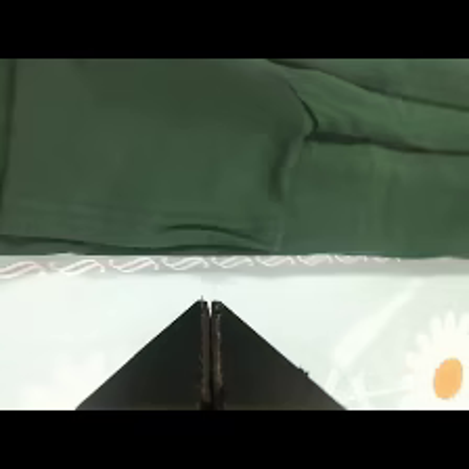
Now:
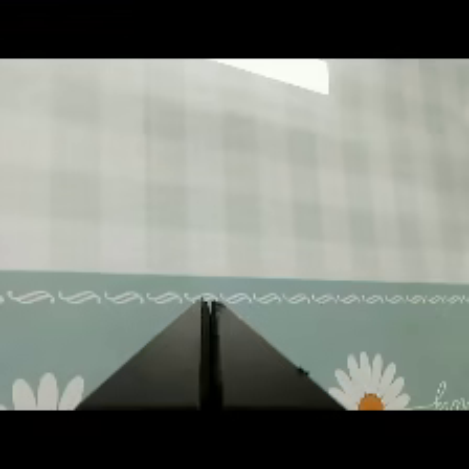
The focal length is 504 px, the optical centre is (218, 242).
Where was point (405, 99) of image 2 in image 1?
out of view
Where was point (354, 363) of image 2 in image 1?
[436, 326]
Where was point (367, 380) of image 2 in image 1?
[447, 343]
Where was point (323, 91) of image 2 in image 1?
out of view
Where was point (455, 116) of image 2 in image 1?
out of view
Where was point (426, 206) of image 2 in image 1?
out of view
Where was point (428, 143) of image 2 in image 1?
out of view
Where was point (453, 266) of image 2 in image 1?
out of view
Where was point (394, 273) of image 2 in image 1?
out of view
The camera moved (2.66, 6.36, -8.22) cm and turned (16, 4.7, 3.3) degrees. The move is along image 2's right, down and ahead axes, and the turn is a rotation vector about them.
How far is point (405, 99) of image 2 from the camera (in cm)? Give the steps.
In image 1: out of view, so can't triangulate
Estimated depth ≈ 63.0 cm
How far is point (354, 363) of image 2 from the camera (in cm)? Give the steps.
In image 1: (436, 326)
Lens distortion: small
With the camera's turn undone = (436, 326) rotated by (-16, -4.7, -3.3) degrees = (414, 463)
Disparity in y = 463 - 363 = 100 px
Pixels from centre = 463 - 242 = 221 px
Depth = (focal length · move down - pixels from centre · move ahead) / disparity = (504 · 6.36 - 221 · (-8.22)) / 100 = (3205.44 - (-1816.62)) / 100 = 5022.06 / 100 = 50.2 cm
